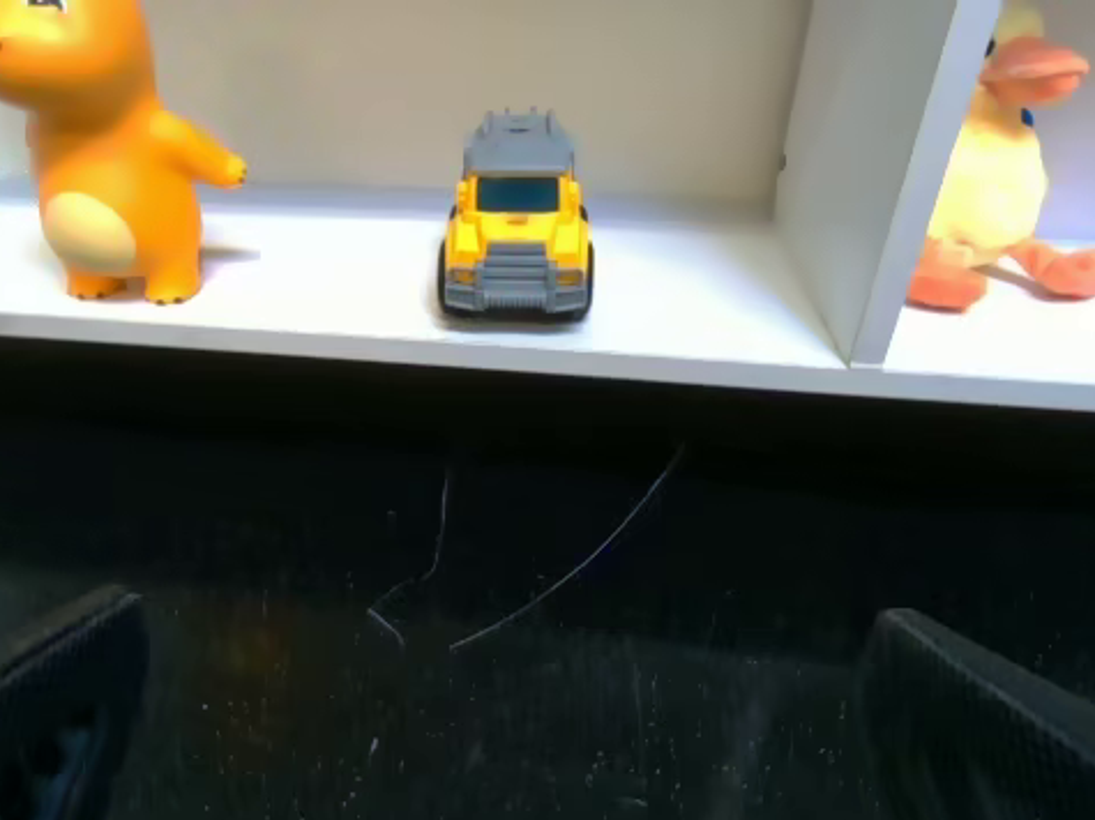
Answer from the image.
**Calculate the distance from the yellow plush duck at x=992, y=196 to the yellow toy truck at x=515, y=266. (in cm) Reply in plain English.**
roughly 22 cm

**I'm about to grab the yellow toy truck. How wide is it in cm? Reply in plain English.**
Roughly 5 cm.

